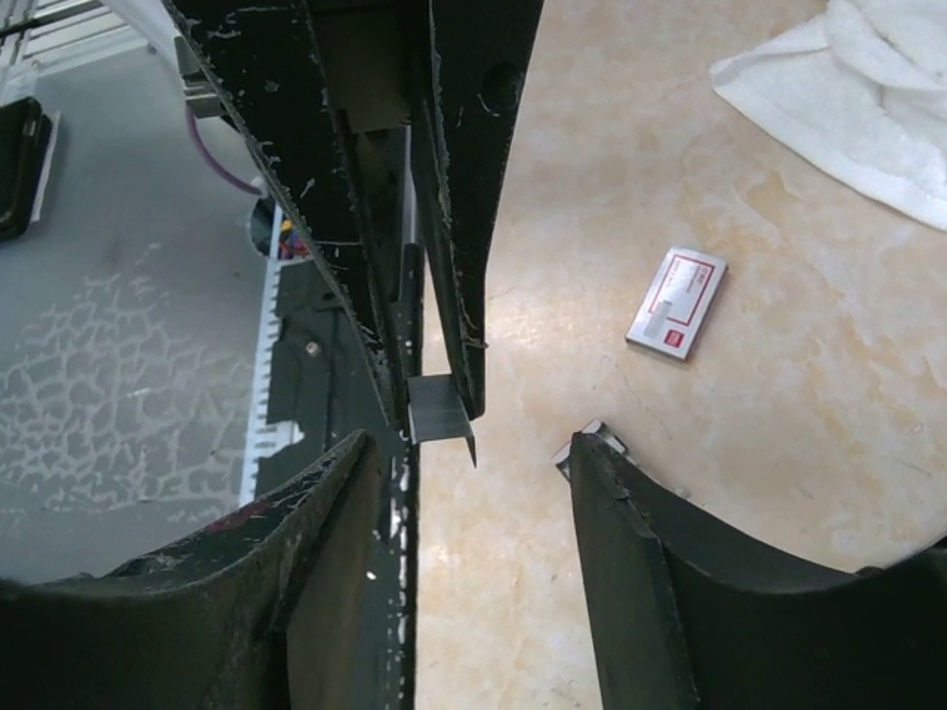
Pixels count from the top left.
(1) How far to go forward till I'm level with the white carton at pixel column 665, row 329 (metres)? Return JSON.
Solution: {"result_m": 0.19}
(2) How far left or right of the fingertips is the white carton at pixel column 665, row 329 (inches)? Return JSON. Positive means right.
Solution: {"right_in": 4}
